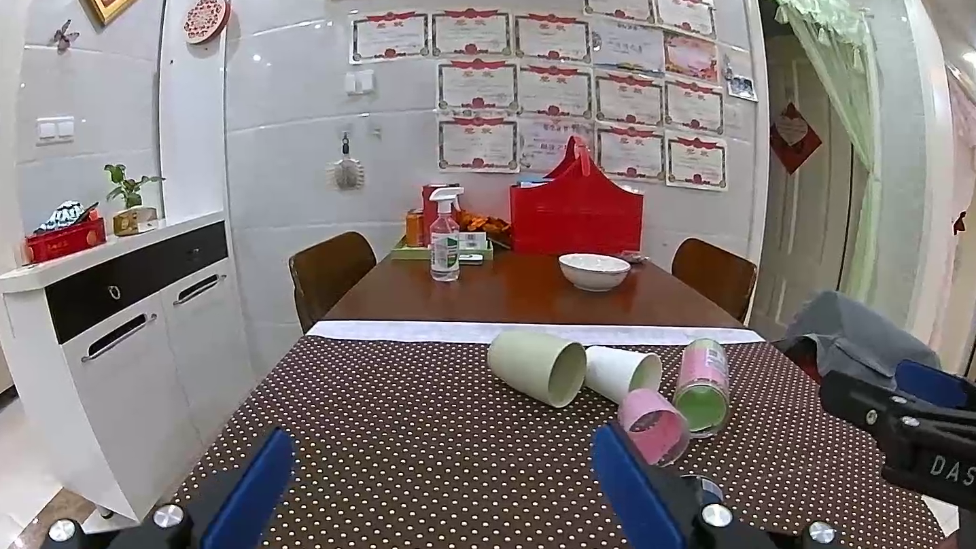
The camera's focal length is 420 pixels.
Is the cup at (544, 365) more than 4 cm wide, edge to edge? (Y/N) Y
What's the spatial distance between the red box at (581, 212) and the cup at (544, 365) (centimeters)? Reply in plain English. The real-world distance between the red box at (581, 212) and the cup at (544, 365) is approximately 89.9 cm.
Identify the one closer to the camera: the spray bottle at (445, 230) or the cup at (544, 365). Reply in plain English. The spray bottle at (445, 230) and the cup at (544, 365) differ in depth, and the closer of them is the cup.
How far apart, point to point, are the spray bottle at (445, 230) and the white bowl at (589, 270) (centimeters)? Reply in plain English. The estimated distance from the white bowl at (589, 270) to the spray bottle at (445, 230) is 34.3 cm.
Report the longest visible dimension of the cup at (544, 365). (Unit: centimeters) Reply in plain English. The estimated length of the cup at (544, 365) is 12.5 cm.
